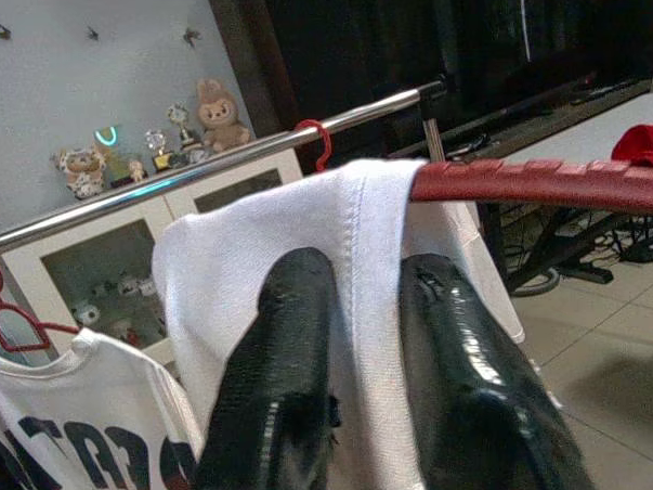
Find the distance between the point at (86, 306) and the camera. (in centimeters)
Roughly 102.3 cm.
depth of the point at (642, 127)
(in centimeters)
Roughly 69.0 cm.
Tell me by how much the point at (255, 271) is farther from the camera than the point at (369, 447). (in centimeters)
Roughly 2.8 cm.
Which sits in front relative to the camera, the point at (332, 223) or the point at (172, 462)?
The point at (332, 223).
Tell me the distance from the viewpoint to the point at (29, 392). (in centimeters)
Roughly 52.2 cm.
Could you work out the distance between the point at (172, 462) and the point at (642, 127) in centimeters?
Roughly 82.6 cm.
